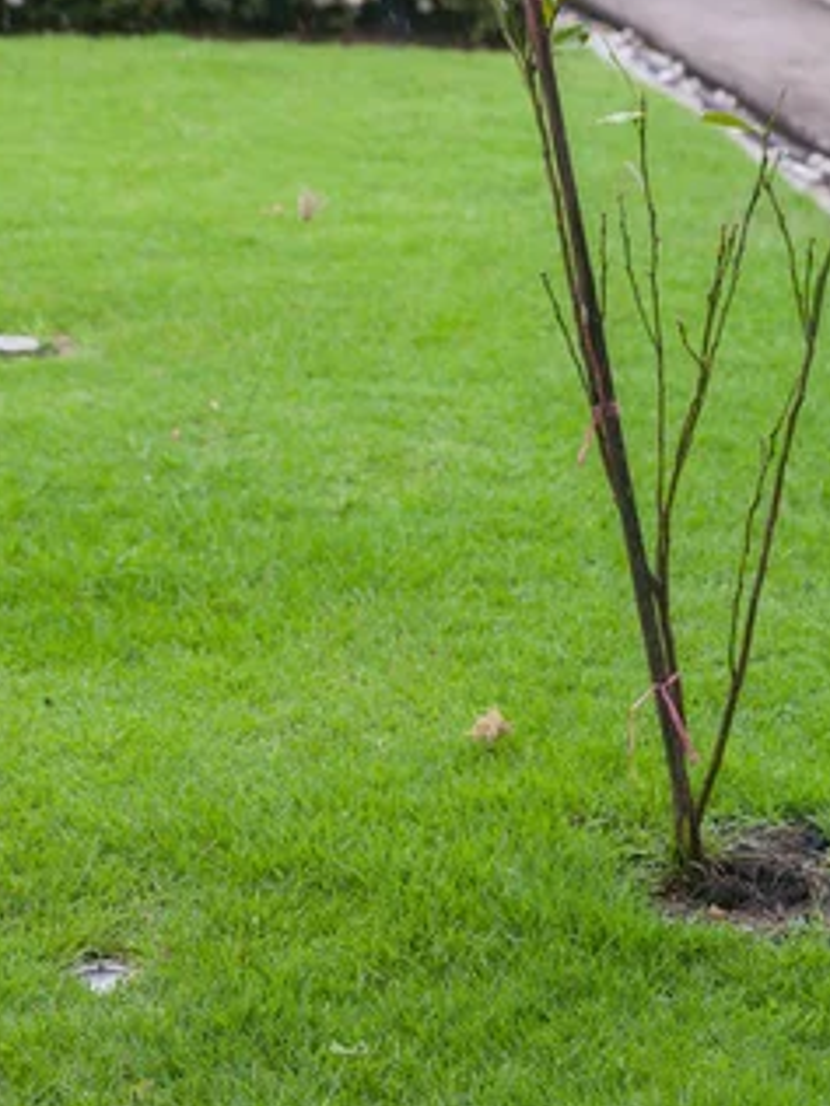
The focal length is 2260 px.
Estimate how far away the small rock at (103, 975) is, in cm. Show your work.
Edges: (74, 974), (133, 974)
Real span ≈ 6.5 cm
Span in the image = 133 - 74 = 59 px
Depth = focal length * real span / span in the image = 2260 * 6.5 / 59 = 249.0 cm
